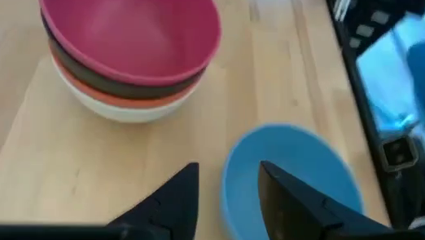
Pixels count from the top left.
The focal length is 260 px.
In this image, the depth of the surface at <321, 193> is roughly 7cm.
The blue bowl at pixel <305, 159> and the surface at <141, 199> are 19cm apart.
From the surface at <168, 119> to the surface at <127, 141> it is 6cm.
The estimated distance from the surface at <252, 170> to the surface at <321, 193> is 25cm.
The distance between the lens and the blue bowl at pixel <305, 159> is 32cm.
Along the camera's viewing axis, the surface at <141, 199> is 27cm out.
